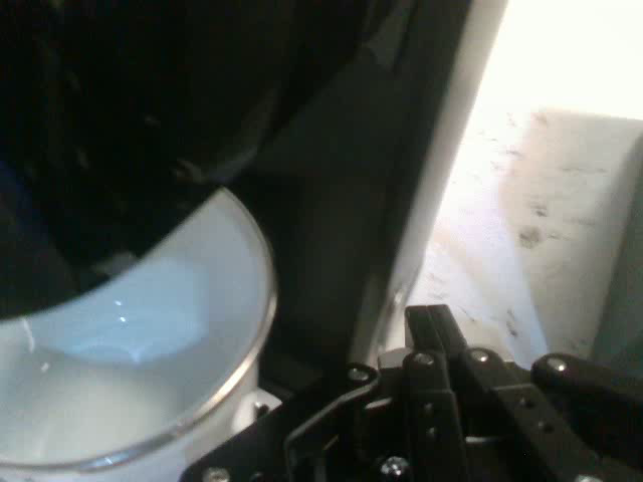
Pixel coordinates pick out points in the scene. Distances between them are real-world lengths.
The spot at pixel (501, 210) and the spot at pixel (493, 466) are 22.1 cm apart.
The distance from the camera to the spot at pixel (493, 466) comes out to 10.9 cm.
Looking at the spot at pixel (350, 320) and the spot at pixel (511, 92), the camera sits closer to the spot at pixel (350, 320).
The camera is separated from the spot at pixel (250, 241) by 15.1 cm.
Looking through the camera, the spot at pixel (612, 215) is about 31.9 cm away.
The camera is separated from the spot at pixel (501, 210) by 31.4 cm.
